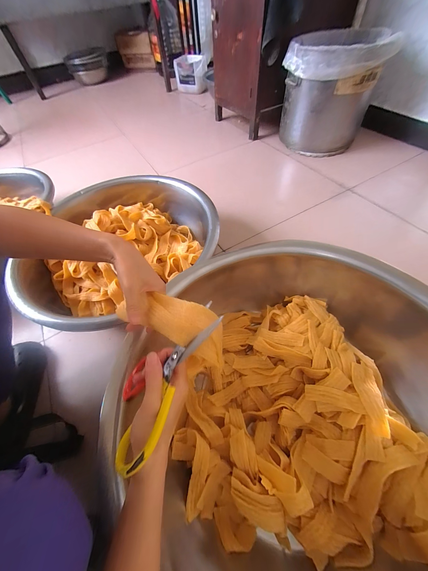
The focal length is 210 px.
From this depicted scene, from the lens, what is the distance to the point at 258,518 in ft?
1.058

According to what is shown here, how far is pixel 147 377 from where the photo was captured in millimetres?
244

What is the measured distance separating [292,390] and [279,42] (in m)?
1.213

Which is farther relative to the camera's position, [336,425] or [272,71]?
[272,71]

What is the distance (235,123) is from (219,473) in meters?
1.634

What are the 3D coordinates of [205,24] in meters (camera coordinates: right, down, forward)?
(-0.066, -1.968, 1.578)

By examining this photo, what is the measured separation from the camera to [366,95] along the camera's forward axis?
0.843m

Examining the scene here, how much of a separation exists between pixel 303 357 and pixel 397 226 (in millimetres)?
663

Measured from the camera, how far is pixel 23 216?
276 mm

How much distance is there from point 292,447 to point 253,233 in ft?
1.993

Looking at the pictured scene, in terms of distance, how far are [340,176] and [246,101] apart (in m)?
0.620

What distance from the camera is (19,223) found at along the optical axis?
0.890 feet

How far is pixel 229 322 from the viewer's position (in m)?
0.548

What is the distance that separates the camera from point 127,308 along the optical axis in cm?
29.5

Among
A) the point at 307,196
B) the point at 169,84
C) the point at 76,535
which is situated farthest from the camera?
the point at 169,84

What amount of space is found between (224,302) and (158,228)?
0.309 m

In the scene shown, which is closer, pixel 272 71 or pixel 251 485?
pixel 251 485

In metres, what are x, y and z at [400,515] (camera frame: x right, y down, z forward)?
(0.293, 0.361, 0.328)

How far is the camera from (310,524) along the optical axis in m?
0.332

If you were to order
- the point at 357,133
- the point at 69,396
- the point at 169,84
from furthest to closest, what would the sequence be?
the point at 169,84
the point at 357,133
the point at 69,396

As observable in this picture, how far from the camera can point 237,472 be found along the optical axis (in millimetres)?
359

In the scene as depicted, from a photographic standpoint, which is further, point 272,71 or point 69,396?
point 272,71

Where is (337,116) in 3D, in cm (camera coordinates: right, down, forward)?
(52.0, -71.1, 87.8)
